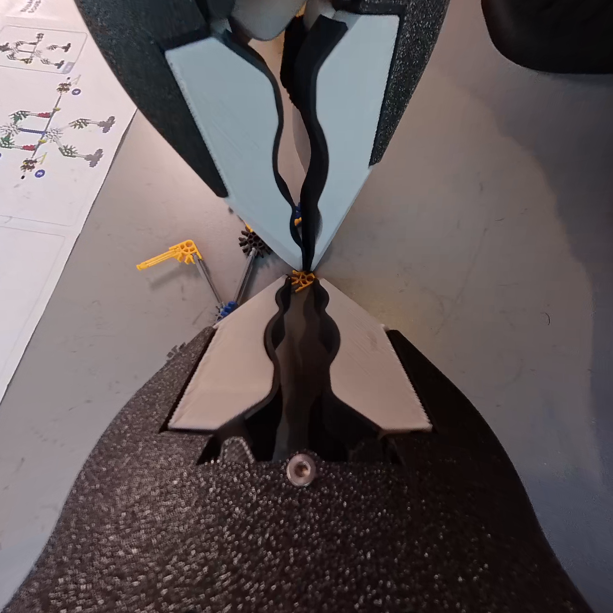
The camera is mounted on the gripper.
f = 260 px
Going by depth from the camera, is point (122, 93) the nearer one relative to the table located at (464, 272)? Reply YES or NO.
NO
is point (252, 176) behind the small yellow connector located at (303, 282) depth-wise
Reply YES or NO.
NO
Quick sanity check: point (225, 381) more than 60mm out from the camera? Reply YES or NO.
YES
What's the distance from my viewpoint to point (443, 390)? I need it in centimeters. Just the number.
7.4
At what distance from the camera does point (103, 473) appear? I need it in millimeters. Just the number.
54
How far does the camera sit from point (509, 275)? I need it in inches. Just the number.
6.1
